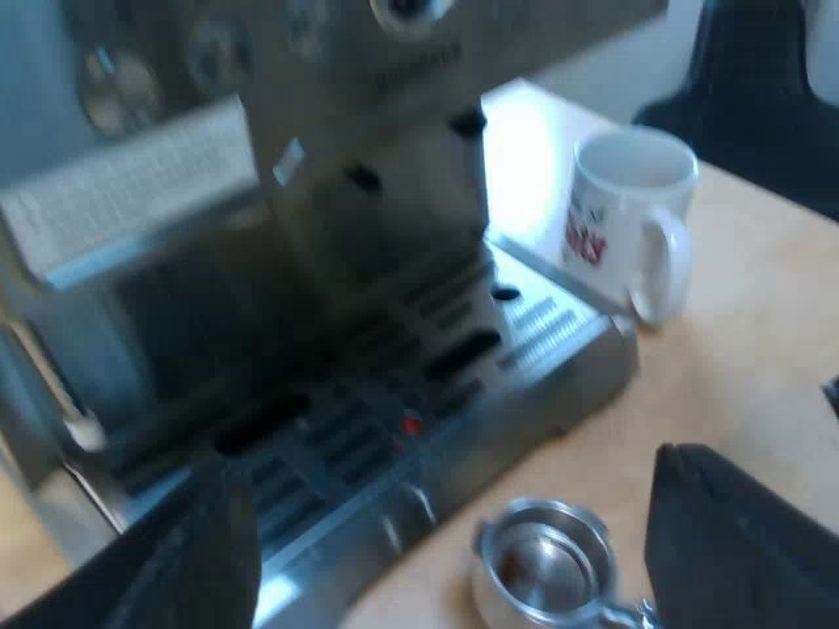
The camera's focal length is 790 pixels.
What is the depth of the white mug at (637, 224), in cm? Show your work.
Actual size ~ 8.4 cm
Edge pixels: (568, 215), (689, 231)
Apparent size = sqrt((689 - 568)**2 + (231 - 215)**2) = 122 px
Depth = focal length * actual size / apparent size = 790 * 8.4 / 122 = 54.4 cm
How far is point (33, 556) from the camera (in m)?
0.418
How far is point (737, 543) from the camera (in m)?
0.088
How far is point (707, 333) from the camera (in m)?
0.547
